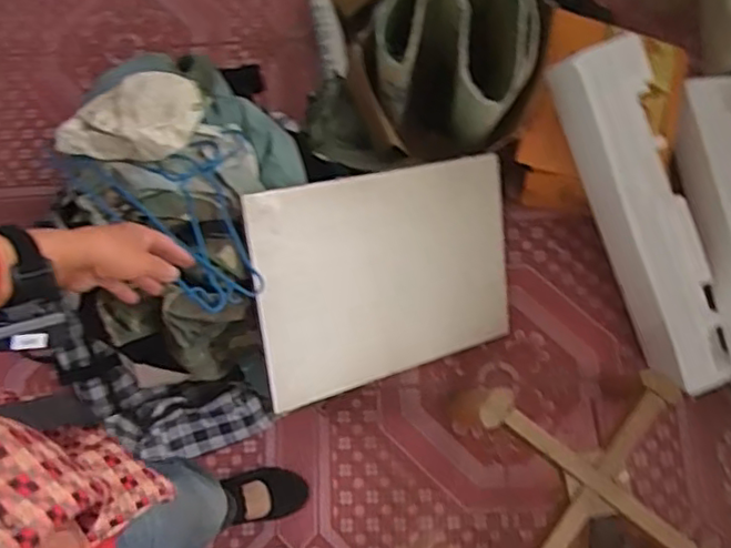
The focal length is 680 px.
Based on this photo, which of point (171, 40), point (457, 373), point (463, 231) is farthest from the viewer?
point (171, 40)

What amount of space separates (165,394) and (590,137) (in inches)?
35.78

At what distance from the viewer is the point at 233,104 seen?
1.089m

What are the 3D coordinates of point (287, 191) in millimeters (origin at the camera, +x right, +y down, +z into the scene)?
(-119, -126, 1047)

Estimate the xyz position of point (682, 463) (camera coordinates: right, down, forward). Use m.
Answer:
(0.590, 0.352, 1.256)

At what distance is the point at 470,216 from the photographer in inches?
47.19

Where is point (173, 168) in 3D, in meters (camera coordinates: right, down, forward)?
(-0.292, -0.161, 1.045)

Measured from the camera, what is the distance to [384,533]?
125.5 cm

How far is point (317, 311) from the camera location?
111.1 centimetres

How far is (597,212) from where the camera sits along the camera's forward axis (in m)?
1.226

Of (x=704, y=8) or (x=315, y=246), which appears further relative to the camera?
(x=704, y=8)

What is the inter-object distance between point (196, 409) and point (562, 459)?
67.0 cm

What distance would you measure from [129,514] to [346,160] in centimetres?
93.3

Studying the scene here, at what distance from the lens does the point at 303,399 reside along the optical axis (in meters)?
1.103

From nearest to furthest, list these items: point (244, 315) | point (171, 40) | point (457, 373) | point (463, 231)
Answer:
point (244, 315), point (463, 231), point (457, 373), point (171, 40)

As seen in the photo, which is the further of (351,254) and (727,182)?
(727,182)

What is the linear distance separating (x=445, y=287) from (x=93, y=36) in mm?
1026

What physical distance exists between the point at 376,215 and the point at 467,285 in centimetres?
22.5

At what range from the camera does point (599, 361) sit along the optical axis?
1.296 meters

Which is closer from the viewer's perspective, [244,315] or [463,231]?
[244,315]

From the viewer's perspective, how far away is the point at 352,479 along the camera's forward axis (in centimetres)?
129.0

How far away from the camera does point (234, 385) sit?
4.190 ft

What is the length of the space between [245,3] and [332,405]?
0.935 meters
